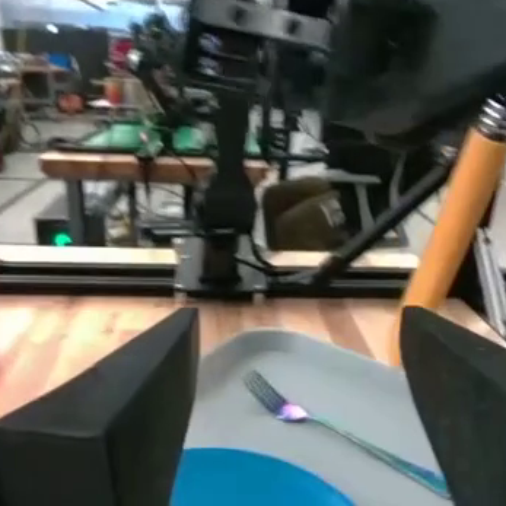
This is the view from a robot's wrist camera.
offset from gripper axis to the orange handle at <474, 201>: right 2.9 inches, up 0.4 inches
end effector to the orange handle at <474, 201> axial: 3.3 inches
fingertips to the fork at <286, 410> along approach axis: 10.8 inches
